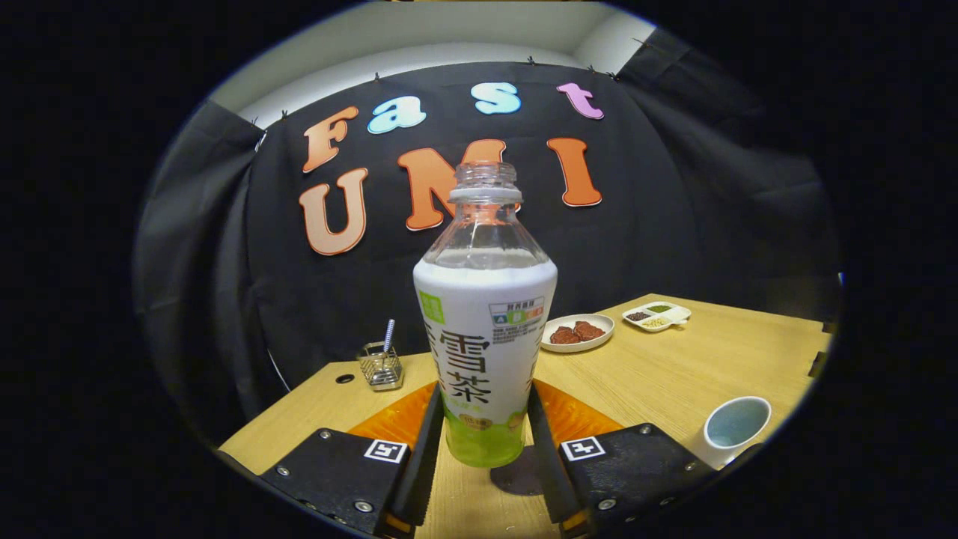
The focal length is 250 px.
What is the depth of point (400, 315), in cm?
68.4
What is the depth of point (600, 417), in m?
0.089
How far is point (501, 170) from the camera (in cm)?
8.8
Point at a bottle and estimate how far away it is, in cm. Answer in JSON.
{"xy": [483, 272], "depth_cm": 8.0}
